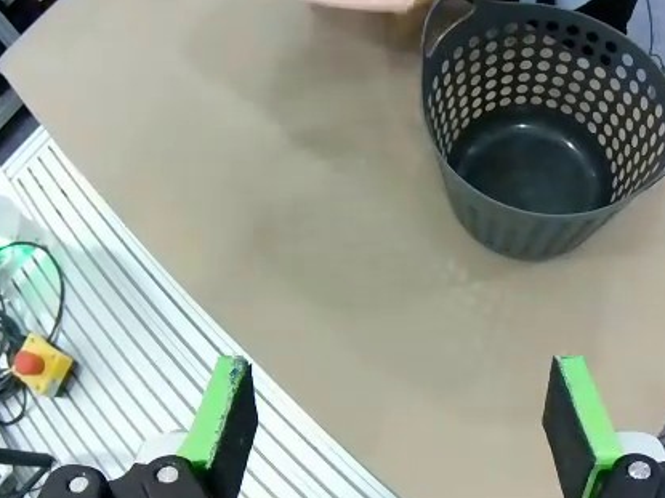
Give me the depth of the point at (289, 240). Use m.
0.715 metres.

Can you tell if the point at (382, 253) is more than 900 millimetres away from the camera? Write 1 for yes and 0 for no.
0

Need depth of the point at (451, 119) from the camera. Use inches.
25.1 inches.

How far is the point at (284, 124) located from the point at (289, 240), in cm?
17.0 centimetres.

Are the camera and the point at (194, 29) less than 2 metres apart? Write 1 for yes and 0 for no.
1

